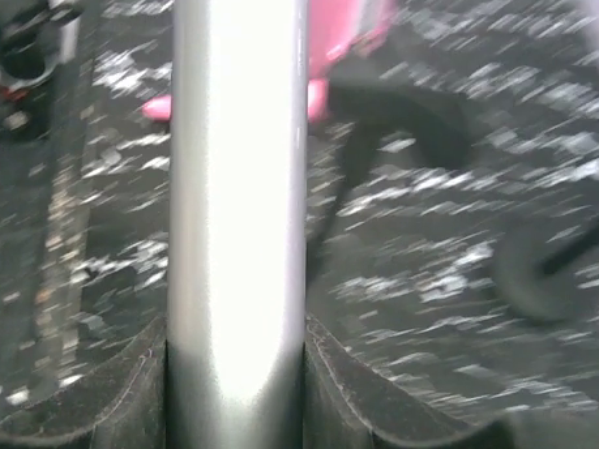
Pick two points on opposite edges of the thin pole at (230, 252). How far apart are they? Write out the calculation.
Actual size ≈ 3.1 cm
Edges: (170, 252), (304, 253)
Size in the image = √((304 - 170)² + (253 - 252)²) = 134 px
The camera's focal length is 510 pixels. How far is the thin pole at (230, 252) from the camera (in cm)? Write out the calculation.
Depth = focal length · actual size / size in the image = 510 · 3.1 / 134 = 11.8 cm
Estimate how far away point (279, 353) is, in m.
0.111
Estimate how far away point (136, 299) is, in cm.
49.9
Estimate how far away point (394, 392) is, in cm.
8.9
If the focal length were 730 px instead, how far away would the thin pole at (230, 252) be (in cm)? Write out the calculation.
Depth = focal length · actual size / size in the image = 730 · 3.1 / 134 = 16.9 cm
